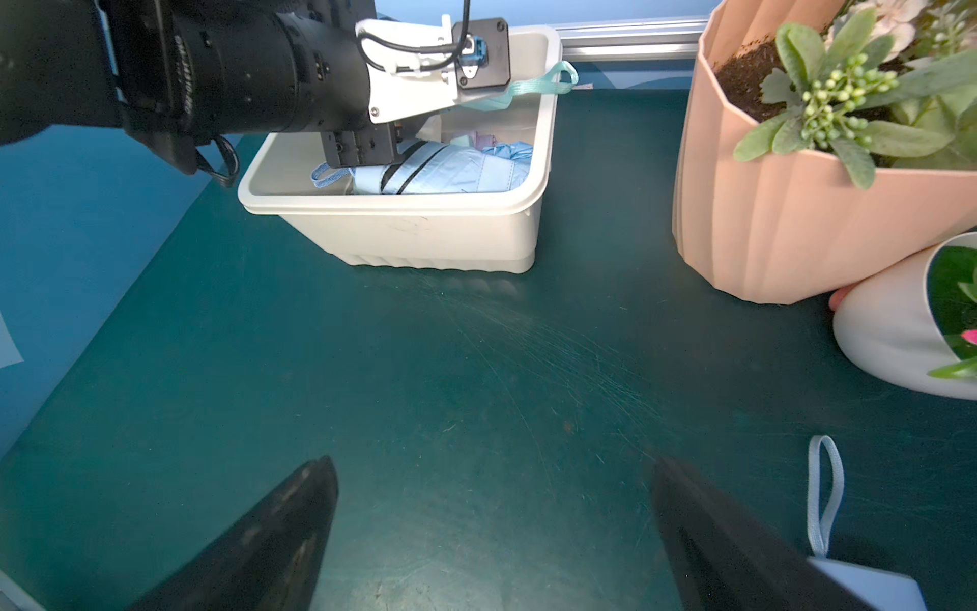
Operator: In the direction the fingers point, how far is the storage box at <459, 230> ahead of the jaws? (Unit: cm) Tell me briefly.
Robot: I'd say 24.2cm.
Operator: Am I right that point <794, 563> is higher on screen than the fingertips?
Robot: No.
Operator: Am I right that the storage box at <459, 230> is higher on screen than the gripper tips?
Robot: Yes.
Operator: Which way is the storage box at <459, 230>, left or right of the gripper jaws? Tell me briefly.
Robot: From what I can see, left.
